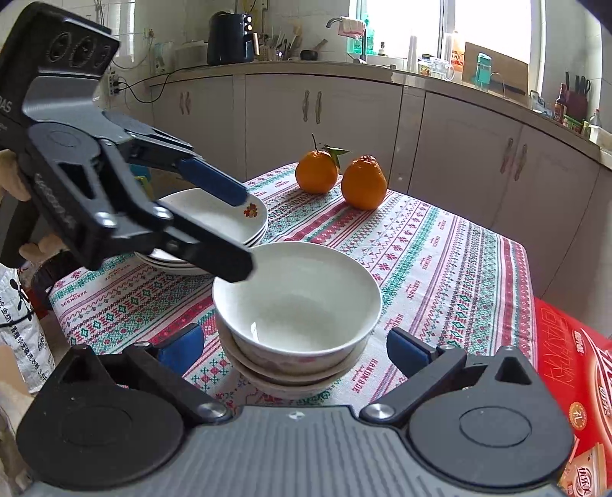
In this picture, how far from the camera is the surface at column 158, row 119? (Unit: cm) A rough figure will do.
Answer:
160cm
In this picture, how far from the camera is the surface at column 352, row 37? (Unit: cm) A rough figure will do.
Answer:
109cm
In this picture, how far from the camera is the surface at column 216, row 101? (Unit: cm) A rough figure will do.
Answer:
131cm
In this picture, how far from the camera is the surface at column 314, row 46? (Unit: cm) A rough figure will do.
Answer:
131cm
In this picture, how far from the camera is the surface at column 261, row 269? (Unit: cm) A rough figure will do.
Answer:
22cm
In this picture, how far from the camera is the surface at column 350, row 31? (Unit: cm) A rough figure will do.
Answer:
105cm
